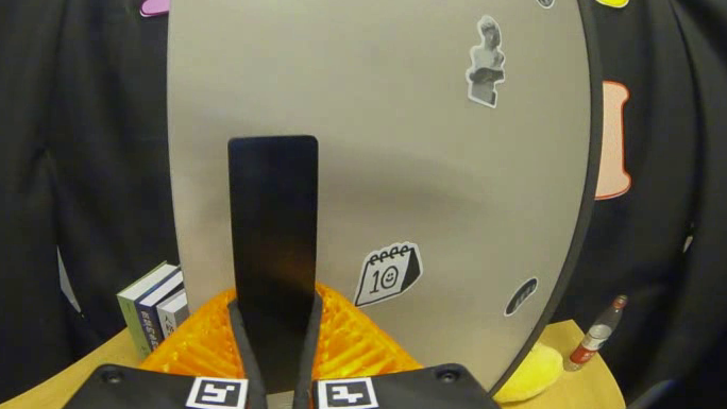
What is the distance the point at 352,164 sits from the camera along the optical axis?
0.182 metres

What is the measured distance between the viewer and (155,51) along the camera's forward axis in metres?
0.671

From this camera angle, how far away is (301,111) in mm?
159

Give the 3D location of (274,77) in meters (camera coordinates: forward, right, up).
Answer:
(0.147, -0.040, 0.068)

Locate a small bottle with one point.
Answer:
(595,337)

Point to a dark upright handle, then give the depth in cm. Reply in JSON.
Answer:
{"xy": [274, 208], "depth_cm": 13.0}

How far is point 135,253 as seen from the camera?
784mm

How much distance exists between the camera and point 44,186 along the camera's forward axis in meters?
0.676

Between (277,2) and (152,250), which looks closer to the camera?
(277,2)

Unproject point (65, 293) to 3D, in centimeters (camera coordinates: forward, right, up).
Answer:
(73.0, -84.4, -36.5)

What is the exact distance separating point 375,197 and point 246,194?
88 millimetres

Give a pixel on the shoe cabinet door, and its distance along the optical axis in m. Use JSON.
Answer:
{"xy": [406, 101], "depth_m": 0.188}

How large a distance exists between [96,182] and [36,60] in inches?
19.49

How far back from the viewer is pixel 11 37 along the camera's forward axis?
0.479 metres

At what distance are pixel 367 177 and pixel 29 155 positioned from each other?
3.309 ft

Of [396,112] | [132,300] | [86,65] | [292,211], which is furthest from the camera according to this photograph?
[86,65]

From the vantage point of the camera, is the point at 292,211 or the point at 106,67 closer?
the point at 292,211

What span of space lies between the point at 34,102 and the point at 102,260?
1.901 feet

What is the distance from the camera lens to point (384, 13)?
0.166 metres

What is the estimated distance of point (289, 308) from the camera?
0.463 feet
